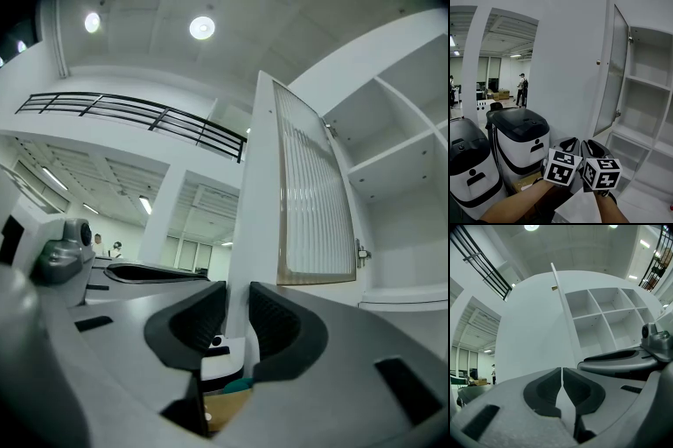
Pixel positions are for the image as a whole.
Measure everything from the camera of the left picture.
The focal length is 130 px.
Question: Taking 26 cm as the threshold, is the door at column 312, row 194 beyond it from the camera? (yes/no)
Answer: no

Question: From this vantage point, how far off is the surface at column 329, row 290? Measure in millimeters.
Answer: approximately 138 mm

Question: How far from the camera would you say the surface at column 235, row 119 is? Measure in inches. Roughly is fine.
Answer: approximately 112 in

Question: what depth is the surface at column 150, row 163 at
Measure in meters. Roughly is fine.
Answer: approximately 1.59 m

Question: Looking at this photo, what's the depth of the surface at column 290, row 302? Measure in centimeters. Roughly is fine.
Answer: approximately 6 cm

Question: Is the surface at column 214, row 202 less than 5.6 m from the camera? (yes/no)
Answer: yes

